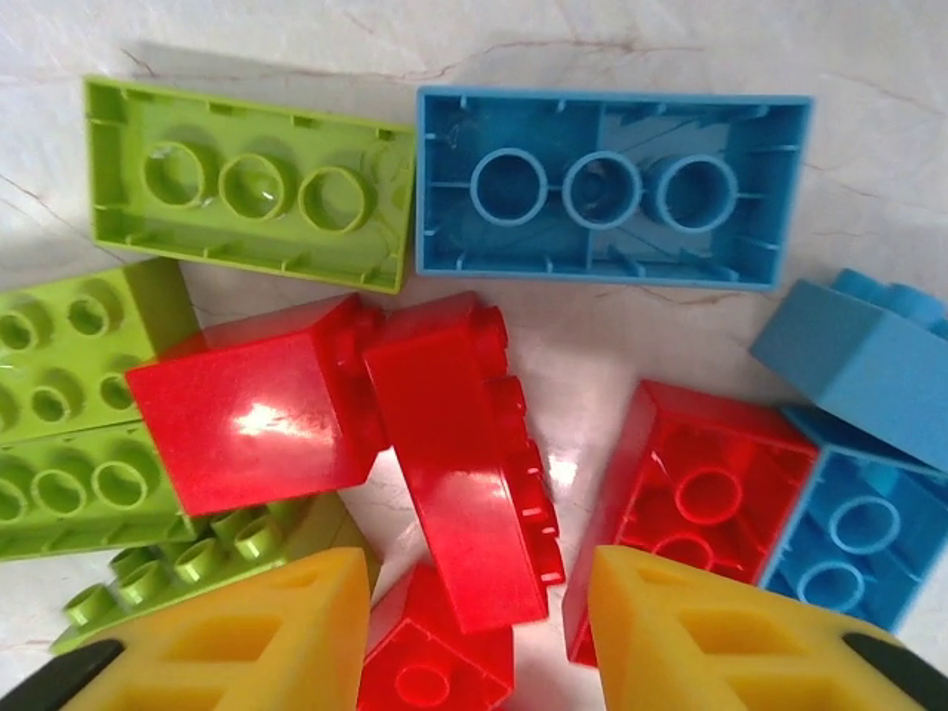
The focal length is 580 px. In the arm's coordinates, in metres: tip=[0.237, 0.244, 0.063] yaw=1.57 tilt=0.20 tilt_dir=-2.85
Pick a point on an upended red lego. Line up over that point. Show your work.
Upended red lego: at (452, 406)
Where the gripper would land: (481, 518)
Offset right in the picture ≈ -0.005 m
Offset up in the picture ≈ 0.023 m
Picture right, in the arm's axes = (cos(yaw), sin(yaw)) = (cos(1.57), sin(1.57)) = (0.001, 1.000)
Picture up, in the arm's axes = (-sin(yaw), cos(yaw)) = (-1.000, 0.001)
Move = offset right · picture right + offset up · picture up = -0.005 · (0.001, 1.000) + 0.023 · (-1.000, 0.001) = (-0.023, -0.005) m
Goal = tip + move = (0.237, 0.244) + (-0.023, -0.005) = (0.214, 0.239) m
Length of the move = √((-0.023)² + (-0.005)²) = 0.024 m
Lined up before moving (within 0.02 m)? 0.024 ≥ 0.02, so no
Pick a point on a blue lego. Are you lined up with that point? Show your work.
Blue lego: at (571, 185)
Where the gripper would land: (481, 518)
Offset right in the picture ≈ 0.015 m
Offset up in the picture ≈ 0.060 m
Picture right, in the arm's axes = (cos(yaw), sin(yaw)) = (cos(1.57), sin(1.57)) = (0.001, 1.000)
Picture up, in the arm's axes = (-sin(yaw), cos(yaw)) = (-1.000, 0.001)
Move = offset right · picture right + offset up · picture up = 0.015 · (0.001, 1.000) + 0.060 · (-1.000, 0.001) = (-0.060, 0.015) m
Goal = tip + move = (0.237, 0.244) + (-0.060, 0.015) = (0.177, 0.259) m
Length of the move = √((-0.060)² + 0.015²) = 0.062 m
Lined up (within 0.02 m)? 0.062 ≥ 0.02, so no
